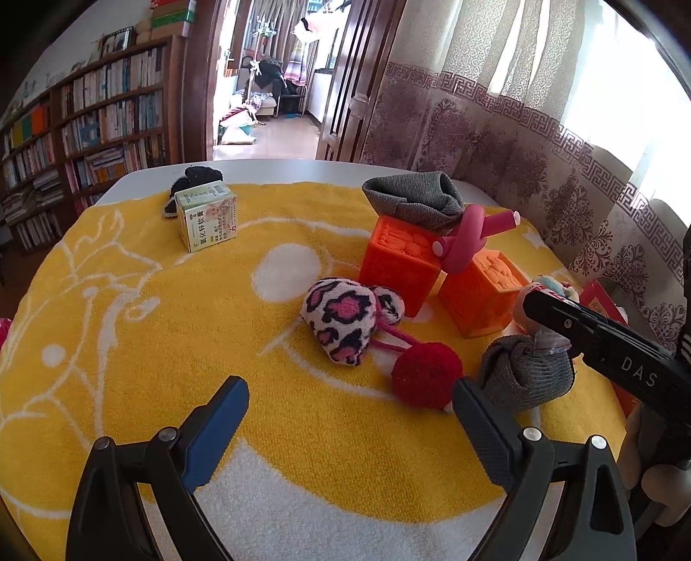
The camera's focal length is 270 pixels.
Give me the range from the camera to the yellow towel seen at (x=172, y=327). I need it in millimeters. Around 153 mm
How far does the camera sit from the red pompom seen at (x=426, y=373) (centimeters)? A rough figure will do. Around 14 cm
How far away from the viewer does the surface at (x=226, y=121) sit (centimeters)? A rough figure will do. Around 220 cm
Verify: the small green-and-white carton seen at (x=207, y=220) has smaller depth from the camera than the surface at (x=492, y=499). No
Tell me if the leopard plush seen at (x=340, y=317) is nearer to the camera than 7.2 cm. No
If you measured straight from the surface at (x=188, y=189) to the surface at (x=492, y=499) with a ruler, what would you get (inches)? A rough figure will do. Around 13 in
